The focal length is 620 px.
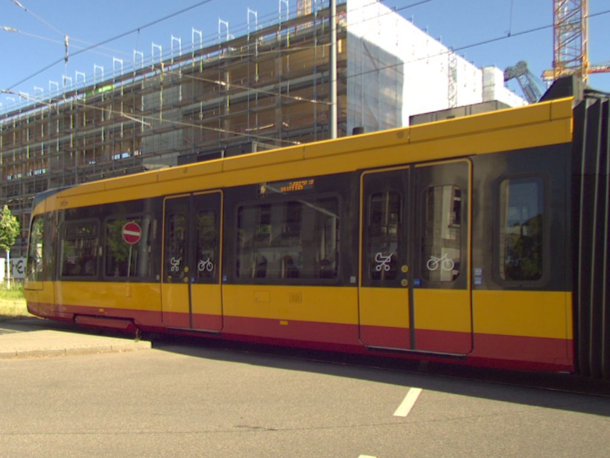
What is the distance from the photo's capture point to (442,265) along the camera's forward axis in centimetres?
849

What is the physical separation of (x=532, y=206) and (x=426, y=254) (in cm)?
132

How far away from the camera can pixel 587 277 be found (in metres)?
7.32

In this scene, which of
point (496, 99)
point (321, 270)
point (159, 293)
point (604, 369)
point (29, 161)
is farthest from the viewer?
point (29, 161)

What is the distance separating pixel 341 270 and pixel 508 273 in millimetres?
2165

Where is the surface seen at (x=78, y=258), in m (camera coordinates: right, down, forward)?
(-4.88, 0.61, 12.86)

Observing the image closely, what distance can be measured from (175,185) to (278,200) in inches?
91.8

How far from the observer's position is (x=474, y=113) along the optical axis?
823 centimetres

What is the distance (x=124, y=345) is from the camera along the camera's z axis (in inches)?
400

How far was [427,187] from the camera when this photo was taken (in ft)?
27.9

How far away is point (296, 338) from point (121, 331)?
4911mm

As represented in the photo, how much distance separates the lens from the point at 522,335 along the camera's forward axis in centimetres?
779

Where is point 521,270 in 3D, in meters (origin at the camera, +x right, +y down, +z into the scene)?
(2.43, 0.49, 7.81)

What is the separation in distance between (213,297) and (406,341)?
136 inches

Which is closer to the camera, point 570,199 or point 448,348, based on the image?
point 570,199

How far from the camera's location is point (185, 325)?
10.8 m

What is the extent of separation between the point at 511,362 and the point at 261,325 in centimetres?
362

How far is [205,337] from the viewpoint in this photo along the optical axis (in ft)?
35.0

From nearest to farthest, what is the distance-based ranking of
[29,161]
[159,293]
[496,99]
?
[496,99], [159,293], [29,161]

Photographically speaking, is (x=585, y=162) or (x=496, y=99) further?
(x=496, y=99)

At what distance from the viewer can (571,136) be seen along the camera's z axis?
299 inches

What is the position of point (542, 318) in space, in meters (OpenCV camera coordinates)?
(2.63, 1.01, 7.71)
